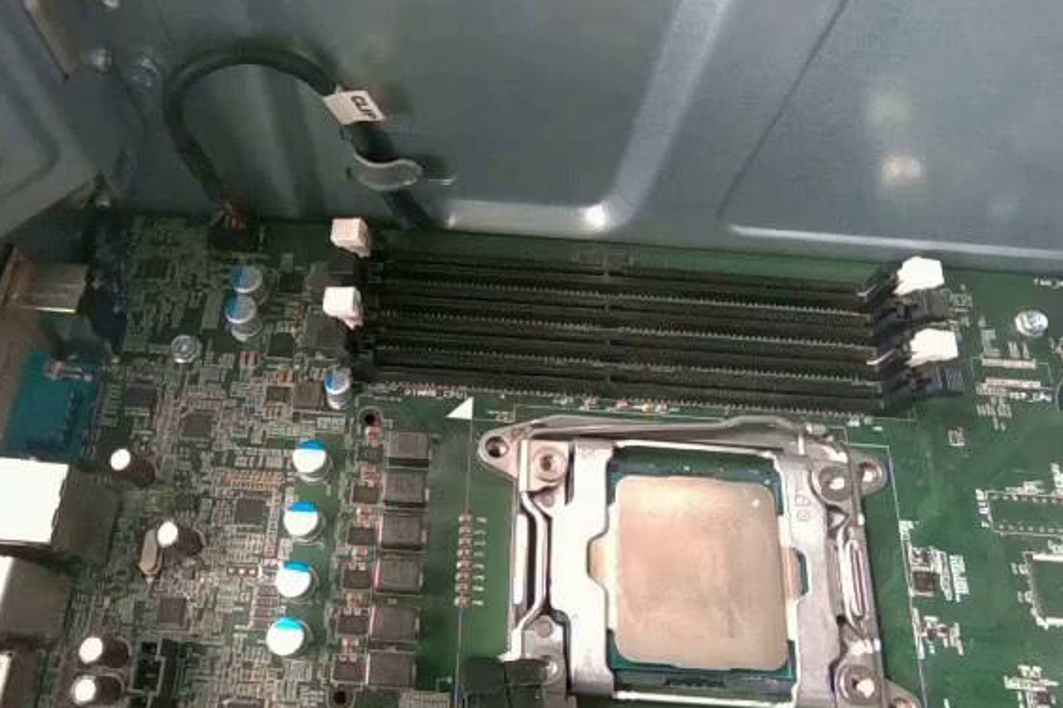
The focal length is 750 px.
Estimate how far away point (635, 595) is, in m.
0.17
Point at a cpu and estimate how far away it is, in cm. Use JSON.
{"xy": [701, 569], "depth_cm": 17.0}
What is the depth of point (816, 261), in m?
0.21
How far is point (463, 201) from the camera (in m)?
0.21
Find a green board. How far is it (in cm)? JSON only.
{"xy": [986, 565], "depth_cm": 18.1}
